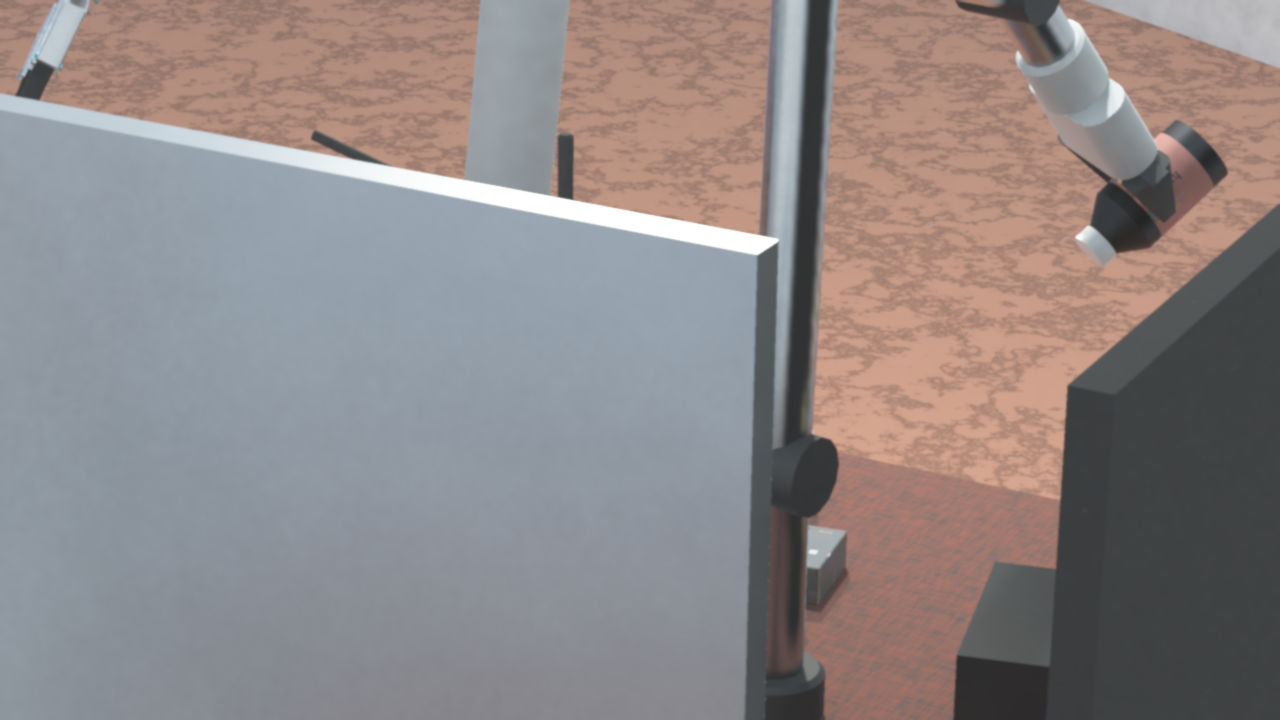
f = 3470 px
**Please give distance of the block at pixel column 1007, row 647 from the bottle at pixel column 1133, row 219. Report lengths in centimeters.**
47

**If I'm looking through this camera, how far away is the point at column 1118, row 488? Report lengths in centimeters.**
139

**Not the pixel distance, the real one: how far is the point at column 1176, row 490 from the point at column 31, row 65? Report lengths in centimeters.**
127

**Check whether the distance from the camera to the block at pixel column 1007, row 647 exceeds 400 cm. (Y/N)**
N.

**what depth is the bottle at pixel column 1133, row 219 at
Report lengths in centimeters.**
254

**What's the as-the-crow-flies distance from the point at column 795, row 639 to the point at column 895, row 315? Report lengths in centimeters.**
285

